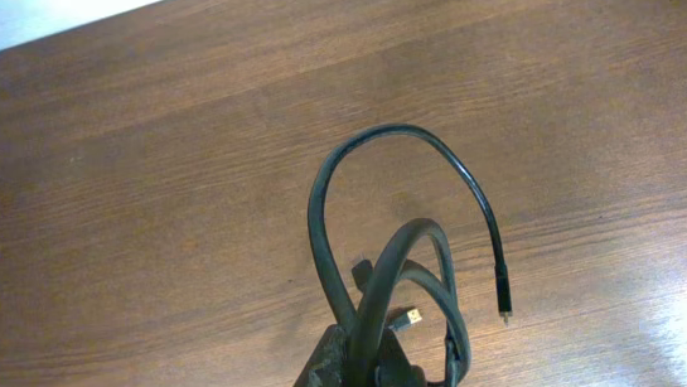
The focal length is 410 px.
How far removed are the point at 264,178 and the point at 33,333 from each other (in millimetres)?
330

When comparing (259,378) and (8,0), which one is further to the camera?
(8,0)

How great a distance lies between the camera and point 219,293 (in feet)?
1.54

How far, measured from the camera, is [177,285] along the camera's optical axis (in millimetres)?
478

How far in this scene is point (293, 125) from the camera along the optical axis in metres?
0.48

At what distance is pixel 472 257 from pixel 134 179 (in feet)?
1.33

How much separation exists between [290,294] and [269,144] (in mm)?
173

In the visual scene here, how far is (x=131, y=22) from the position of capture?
53.3 centimetres

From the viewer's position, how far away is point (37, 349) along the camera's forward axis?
0.49 m

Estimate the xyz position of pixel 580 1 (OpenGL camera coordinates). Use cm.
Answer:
(26.9, 21.8, -45.1)

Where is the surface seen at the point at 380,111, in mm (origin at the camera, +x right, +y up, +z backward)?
(42, 93, -469)

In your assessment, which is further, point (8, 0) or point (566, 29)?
point (8, 0)

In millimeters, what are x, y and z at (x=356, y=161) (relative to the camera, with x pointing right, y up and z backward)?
(15, 35, -466)

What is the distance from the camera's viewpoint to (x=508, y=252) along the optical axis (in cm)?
42.7

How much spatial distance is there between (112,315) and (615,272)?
1.840 ft

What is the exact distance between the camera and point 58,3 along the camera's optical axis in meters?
0.50

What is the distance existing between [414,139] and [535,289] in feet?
0.68

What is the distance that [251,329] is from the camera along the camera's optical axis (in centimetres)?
45.8

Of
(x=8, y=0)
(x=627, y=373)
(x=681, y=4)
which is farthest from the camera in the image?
(x=8, y=0)

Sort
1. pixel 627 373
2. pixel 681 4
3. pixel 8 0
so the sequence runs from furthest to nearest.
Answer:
pixel 8 0 → pixel 681 4 → pixel 627 373

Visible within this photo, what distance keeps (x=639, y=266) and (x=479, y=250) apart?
6.51 inches

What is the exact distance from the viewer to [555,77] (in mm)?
444

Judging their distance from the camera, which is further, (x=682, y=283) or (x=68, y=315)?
(x=68, y=315)
